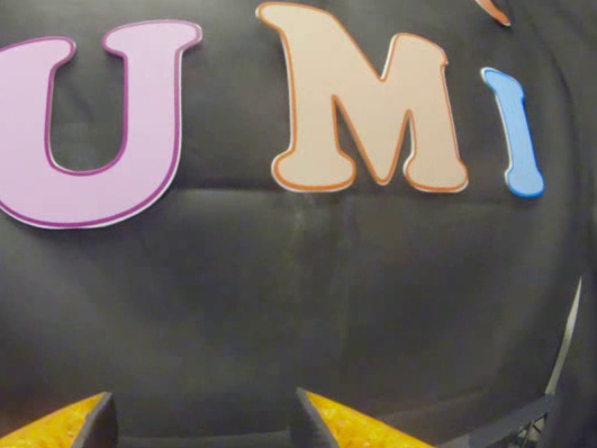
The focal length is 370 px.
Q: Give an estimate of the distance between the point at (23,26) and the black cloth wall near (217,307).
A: Approximately 520 mm.
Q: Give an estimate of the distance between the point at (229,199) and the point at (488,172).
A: Approximately 455 mm.
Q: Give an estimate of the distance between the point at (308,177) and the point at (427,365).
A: Approximately 372 mm.
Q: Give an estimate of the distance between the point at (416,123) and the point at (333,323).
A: Approximately 350 mm.
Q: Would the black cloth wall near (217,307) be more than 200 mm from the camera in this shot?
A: Yes.
